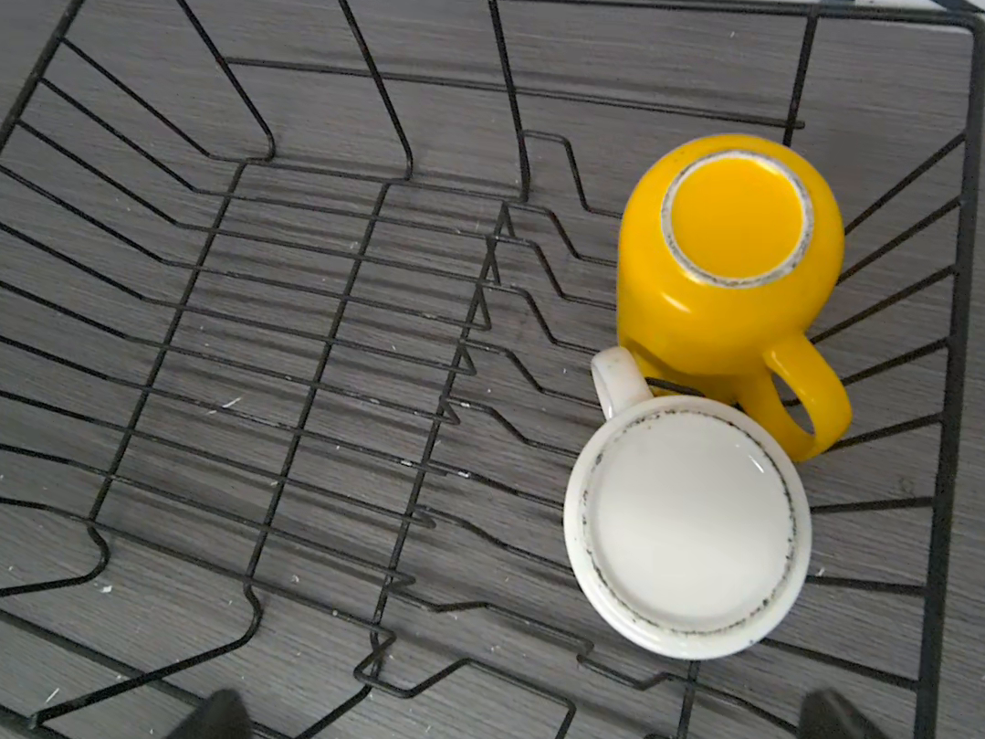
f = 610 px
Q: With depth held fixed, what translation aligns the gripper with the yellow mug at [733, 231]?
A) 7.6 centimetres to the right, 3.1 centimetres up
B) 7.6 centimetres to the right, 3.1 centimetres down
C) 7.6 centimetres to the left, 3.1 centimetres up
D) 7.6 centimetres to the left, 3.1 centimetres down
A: A) 7.6 centimetres to the right, 3.1 centimetres up
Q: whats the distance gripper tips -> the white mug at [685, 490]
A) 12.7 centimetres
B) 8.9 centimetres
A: A) 12.7 centimetres
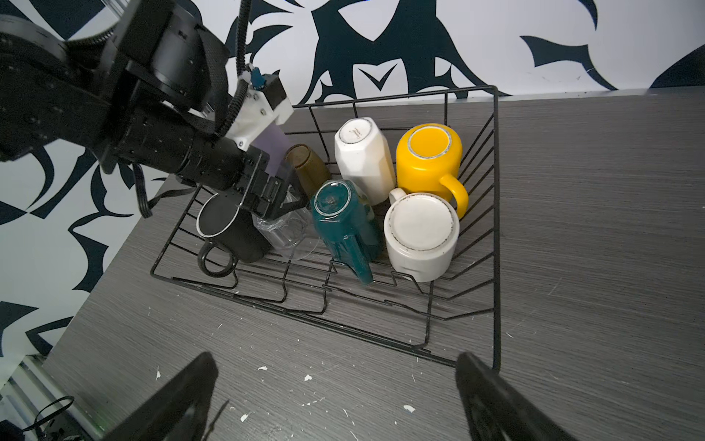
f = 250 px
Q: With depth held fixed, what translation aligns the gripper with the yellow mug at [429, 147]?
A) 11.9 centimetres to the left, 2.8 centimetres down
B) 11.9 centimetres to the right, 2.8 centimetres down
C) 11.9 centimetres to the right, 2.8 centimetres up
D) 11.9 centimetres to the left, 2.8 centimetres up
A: C) 11.9 centimetres to the right, 2.8 centimetres up
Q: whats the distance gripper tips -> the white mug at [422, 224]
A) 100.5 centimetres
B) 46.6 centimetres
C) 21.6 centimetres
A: C) 21.6 centimetres
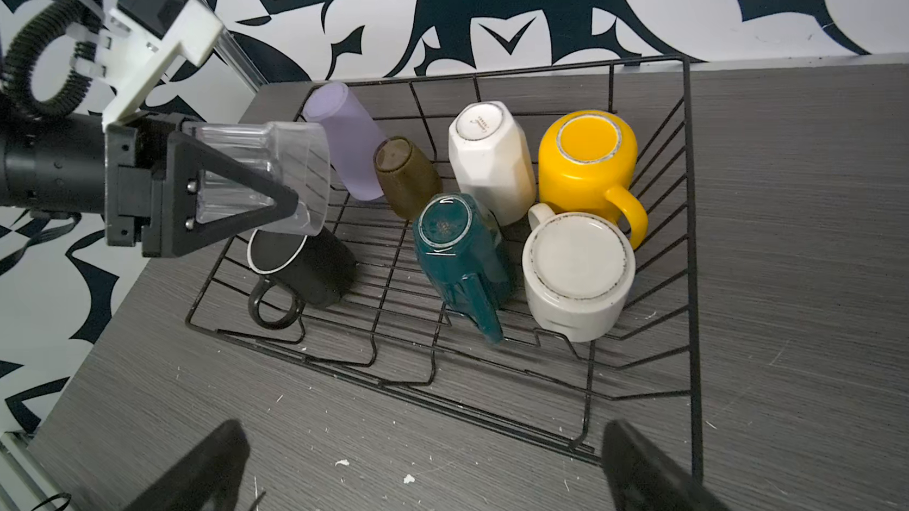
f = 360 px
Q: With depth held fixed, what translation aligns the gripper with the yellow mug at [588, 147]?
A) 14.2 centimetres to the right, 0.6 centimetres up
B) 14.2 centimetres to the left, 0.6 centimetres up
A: A) 14.2 centimetres to the right, 0.6 centimetres up
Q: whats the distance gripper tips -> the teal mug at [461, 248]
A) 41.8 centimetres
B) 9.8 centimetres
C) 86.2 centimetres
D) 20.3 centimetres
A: D) 20.3 centimetres
